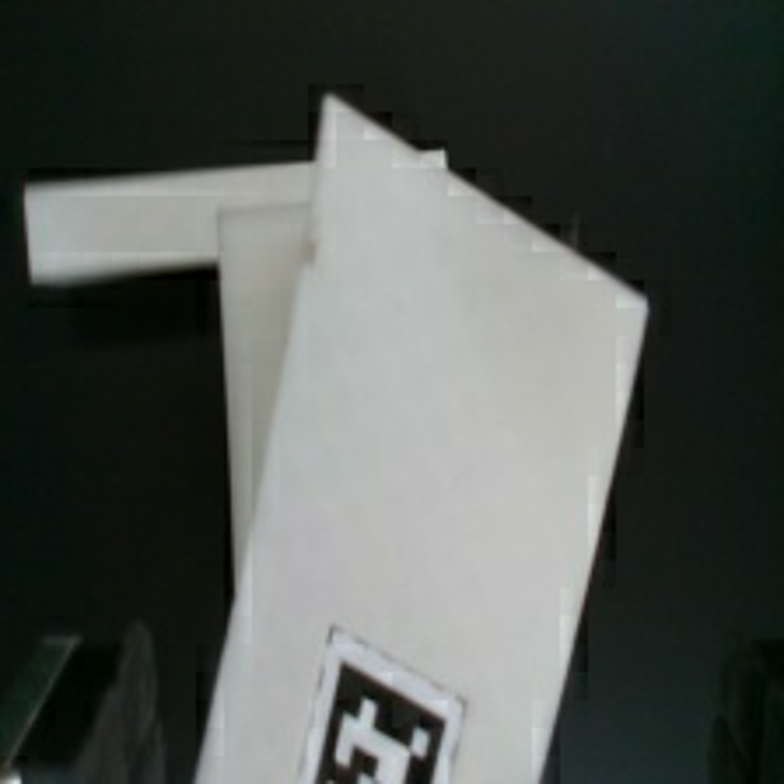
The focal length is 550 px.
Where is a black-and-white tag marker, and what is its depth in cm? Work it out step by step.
Location: (376, 719)
Edge pixels: (318, 706), (455, 735)
Apparent size = √((455 − 318)² + (735 − 706)²) = 140 px
Real size ≈ 2.4 cm
Distance = focal length × real size / apparent size = 550 × 2.4 / 140 = 9.4 cm
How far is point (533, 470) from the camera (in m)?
0.09
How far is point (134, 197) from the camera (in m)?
0.22
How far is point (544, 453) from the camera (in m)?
0.09
